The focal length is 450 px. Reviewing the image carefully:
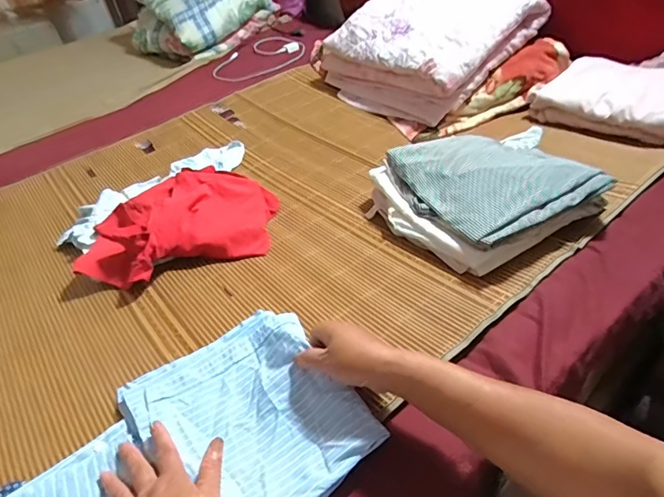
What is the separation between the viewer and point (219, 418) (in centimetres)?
51.4

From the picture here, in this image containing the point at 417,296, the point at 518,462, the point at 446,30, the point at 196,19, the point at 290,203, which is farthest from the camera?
the point at 196,19

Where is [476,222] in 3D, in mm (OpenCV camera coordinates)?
(212, -39, 666)

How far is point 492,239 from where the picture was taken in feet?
2.031

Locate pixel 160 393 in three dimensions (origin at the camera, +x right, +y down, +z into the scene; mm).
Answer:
(-206, 174, 545)

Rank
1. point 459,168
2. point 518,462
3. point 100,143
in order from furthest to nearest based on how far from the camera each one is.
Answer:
point 100,143, point 459,168, point 518,462

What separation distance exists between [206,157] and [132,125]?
1.127 feet

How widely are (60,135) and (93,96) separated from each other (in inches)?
10.37

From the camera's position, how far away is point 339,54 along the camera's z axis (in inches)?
46.18

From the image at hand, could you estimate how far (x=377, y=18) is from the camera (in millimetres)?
1120

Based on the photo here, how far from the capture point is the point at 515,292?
0.608 metres

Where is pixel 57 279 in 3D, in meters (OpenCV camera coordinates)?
(-0.451, 0.051, 0.746)

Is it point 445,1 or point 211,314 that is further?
point 445,1

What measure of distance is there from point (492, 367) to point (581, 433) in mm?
173

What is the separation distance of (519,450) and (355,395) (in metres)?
0.167

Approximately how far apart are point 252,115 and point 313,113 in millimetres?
161

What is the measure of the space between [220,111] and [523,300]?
3.011 ft

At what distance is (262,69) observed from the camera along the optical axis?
1460 millimetres

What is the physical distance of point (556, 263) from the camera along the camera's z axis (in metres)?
0.628

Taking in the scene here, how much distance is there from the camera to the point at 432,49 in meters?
0.989

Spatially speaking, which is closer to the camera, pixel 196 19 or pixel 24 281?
pixel 24 281

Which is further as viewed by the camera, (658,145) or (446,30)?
(446,30)

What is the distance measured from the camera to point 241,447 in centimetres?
48.2
